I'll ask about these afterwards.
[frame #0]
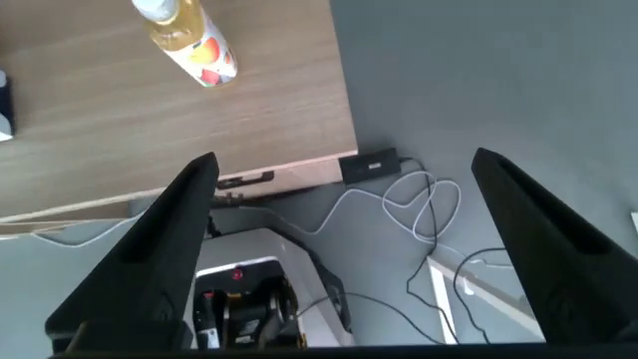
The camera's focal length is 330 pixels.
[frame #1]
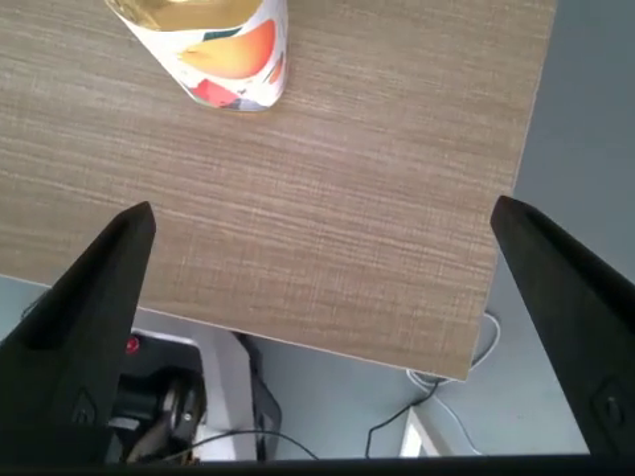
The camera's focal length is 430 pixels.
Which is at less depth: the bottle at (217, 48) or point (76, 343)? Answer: point (76, 343)
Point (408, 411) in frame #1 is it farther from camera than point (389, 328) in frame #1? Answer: yes
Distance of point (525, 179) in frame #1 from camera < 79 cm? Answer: no
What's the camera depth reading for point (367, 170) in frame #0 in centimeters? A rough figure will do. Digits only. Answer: 117
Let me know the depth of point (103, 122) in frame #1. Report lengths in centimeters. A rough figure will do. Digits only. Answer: 25
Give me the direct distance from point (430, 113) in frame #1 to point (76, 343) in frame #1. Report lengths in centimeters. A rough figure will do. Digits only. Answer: 24
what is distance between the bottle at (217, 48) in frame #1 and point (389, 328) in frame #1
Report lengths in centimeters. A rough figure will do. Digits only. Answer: 18
